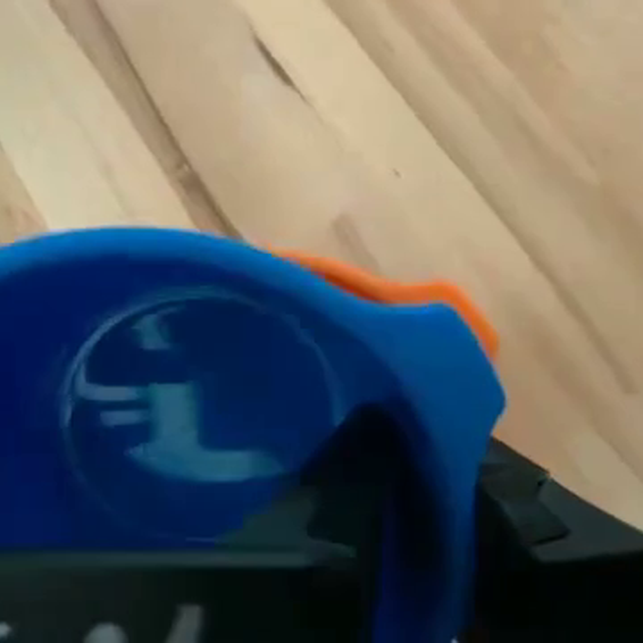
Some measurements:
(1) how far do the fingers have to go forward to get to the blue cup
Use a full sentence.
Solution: The fingertips would draw even with the blue cup after a forward move of 1.0 cm.
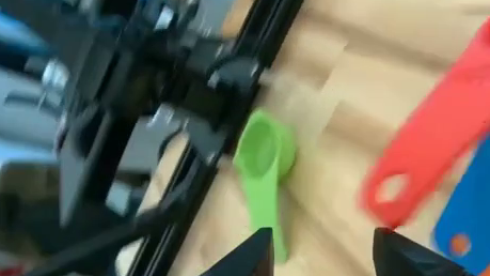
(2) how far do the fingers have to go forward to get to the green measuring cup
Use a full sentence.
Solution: The fingertips would draw even with the green measuring cup after a forward move of 21.4 cm.
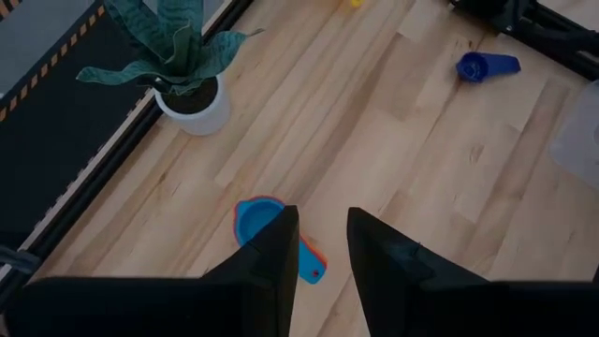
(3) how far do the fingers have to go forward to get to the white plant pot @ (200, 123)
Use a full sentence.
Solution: The fingertips would draw even with the white plant pot after a forward move of 33.7 cm.
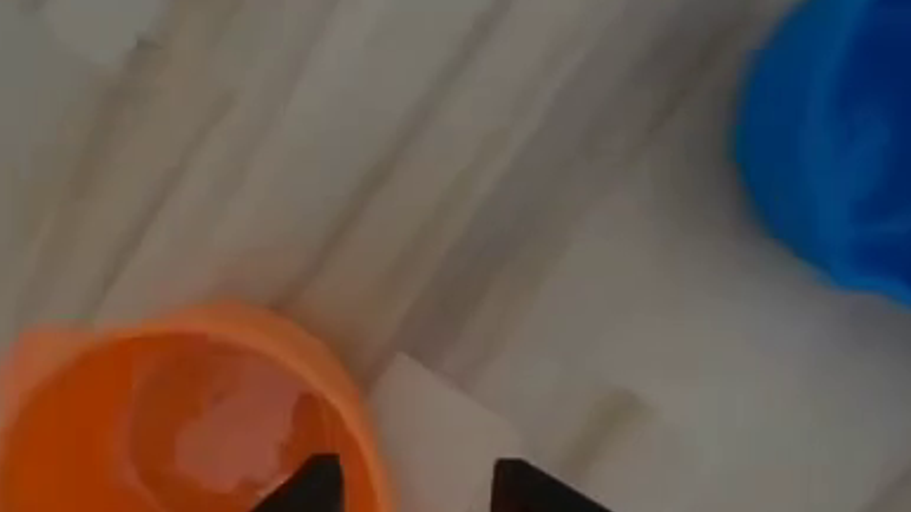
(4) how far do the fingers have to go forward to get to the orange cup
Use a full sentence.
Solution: The fingertips would draw even with the orange cup after a forward move of 9.1 cm.
